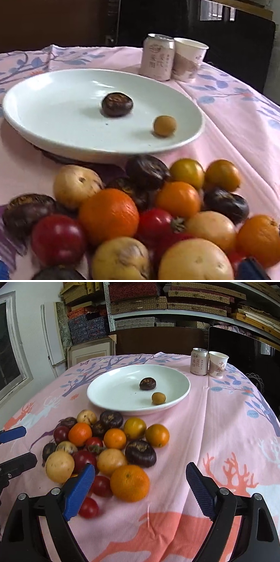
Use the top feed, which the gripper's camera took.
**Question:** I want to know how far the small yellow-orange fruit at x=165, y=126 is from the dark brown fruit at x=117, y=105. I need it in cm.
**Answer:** 7.2 centimetres

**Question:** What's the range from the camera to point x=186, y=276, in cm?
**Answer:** 12.6 centimetres

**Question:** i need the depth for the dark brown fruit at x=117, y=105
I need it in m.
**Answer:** 0.366 metres

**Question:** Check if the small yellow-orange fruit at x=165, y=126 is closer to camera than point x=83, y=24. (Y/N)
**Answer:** Y

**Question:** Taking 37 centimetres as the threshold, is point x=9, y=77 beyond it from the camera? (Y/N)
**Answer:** Y

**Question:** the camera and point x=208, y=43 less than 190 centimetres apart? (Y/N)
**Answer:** Y

